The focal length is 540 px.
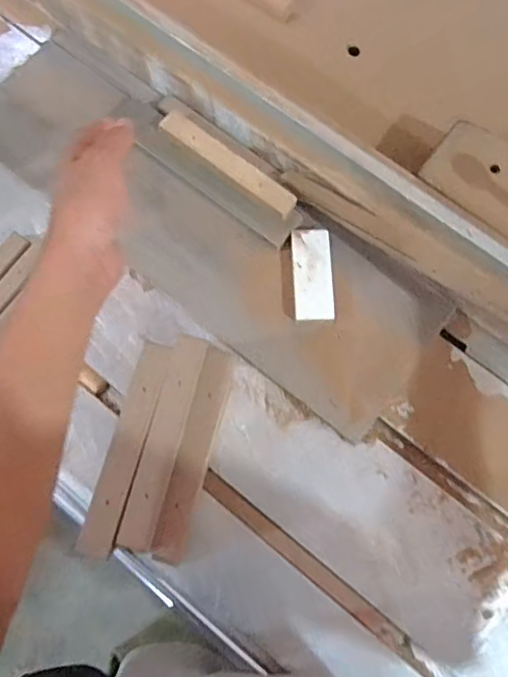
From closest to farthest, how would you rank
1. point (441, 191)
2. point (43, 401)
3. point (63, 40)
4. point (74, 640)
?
point (43, 401) < point (441, 191) < point (63, 40) < point (74, 640)

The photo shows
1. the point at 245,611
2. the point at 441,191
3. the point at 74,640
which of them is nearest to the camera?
the point at 245,611

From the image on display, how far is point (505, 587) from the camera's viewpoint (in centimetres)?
52.8

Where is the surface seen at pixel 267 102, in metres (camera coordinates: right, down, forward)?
(0.013, -0.245, 0.553)

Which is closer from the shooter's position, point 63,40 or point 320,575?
point 320,575

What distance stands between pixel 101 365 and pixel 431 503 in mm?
360

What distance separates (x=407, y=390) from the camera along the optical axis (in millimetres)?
571

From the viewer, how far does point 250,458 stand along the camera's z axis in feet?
1.79

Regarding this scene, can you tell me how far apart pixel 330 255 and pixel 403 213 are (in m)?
0.08

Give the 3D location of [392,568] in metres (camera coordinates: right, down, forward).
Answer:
(0.133, 0.221, 0.531)

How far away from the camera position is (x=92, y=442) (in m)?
0.55

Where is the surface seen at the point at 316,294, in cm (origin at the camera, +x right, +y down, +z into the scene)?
(6.5, -4.7, 56.5)

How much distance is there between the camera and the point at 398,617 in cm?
52.2

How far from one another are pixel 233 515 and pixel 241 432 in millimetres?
80

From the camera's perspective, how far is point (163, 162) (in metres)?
0.60

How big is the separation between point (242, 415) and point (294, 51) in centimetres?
46.5

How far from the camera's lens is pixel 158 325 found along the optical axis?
57.8cm

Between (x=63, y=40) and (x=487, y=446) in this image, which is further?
(x=63, y=40)

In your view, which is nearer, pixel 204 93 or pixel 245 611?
pixel 245 611

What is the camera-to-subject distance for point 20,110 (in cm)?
60.7

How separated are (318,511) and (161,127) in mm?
442

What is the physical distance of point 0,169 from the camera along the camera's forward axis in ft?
1.94

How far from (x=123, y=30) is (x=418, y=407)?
525 mm
